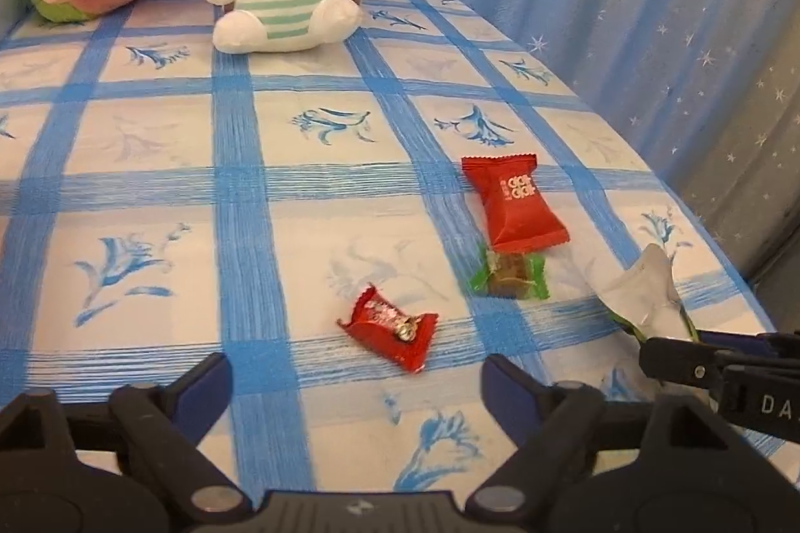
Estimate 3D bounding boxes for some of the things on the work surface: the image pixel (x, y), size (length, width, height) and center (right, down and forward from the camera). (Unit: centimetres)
1. red candy: [404, 339], [3.7, 2.6, 1.8], [-0.4, 2.6, 20.7] cm

